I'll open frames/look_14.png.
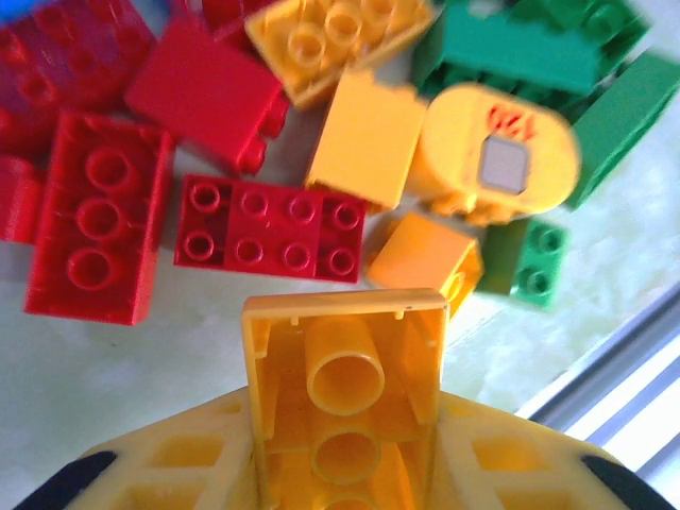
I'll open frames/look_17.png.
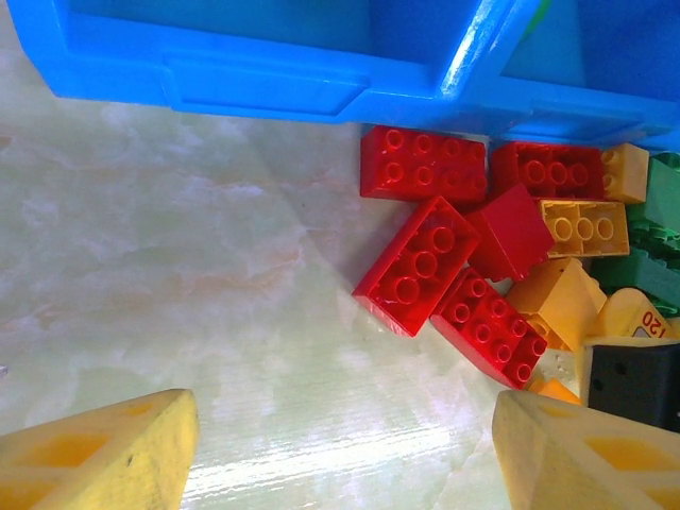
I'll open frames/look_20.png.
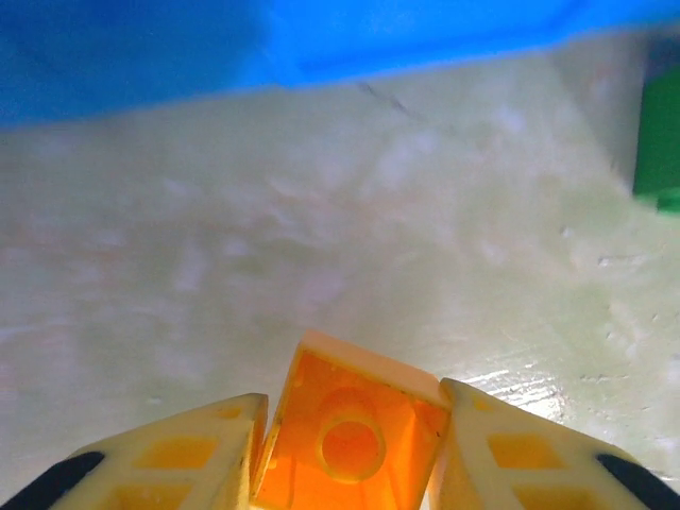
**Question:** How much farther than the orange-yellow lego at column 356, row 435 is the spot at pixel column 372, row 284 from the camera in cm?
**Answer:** 4.9 centimeters

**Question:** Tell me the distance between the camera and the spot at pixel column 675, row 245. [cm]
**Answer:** 13.5 centimeters

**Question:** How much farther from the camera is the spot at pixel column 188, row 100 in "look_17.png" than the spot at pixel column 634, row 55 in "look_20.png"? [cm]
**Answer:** 2.8 centimeters

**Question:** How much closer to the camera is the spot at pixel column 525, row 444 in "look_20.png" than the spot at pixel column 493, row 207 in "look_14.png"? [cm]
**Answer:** 8.2 centimeters

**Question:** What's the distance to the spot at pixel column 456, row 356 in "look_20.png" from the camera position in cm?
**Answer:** 12.9 centimeters

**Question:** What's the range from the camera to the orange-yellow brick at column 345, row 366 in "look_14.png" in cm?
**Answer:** 8.0 centimeters

